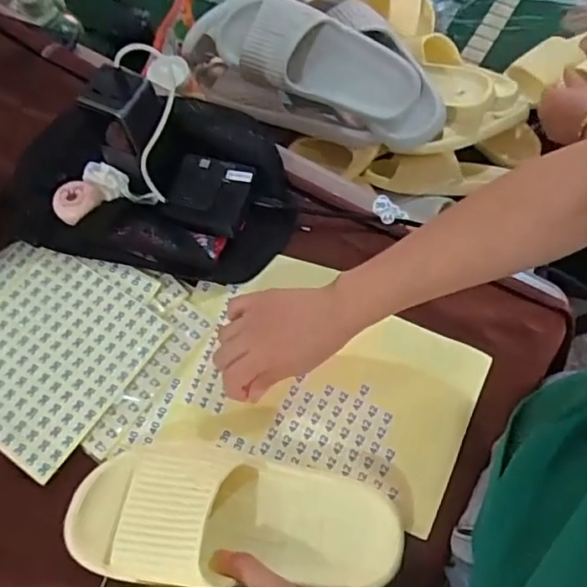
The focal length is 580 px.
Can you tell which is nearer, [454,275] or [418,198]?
[454,275]

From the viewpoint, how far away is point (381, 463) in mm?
489

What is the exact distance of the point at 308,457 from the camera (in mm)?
492

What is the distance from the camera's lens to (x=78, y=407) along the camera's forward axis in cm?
51.4

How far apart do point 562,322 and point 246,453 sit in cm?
31.3

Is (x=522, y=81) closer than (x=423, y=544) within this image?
No

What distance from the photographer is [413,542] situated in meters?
0.46

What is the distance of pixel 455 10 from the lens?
3.590 ft

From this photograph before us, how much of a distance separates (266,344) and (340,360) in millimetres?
83

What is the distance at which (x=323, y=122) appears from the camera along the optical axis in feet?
2.58

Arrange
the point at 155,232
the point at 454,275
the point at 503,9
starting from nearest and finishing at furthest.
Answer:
the point at 454,275 → the point at 155,232 → the point at 503,9

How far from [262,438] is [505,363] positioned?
227 mm

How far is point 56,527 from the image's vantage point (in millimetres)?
477

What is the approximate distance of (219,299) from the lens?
1.829 feet

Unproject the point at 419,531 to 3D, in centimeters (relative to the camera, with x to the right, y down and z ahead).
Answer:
(10.0, 18.8, 45.9)

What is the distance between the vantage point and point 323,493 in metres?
0.46

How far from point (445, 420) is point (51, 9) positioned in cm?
80.6

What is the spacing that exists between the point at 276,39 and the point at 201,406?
463mm

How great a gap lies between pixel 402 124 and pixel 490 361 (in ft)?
1.12

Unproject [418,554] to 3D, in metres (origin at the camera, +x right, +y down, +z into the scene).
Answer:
(0.098, 0.206, 0.456)

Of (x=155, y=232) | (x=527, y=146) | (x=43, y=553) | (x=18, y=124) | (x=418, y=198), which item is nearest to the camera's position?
(x=43, y=553)

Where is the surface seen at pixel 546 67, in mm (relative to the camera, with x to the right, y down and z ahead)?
(415, -371, 949)

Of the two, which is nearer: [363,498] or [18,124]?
[363,498]
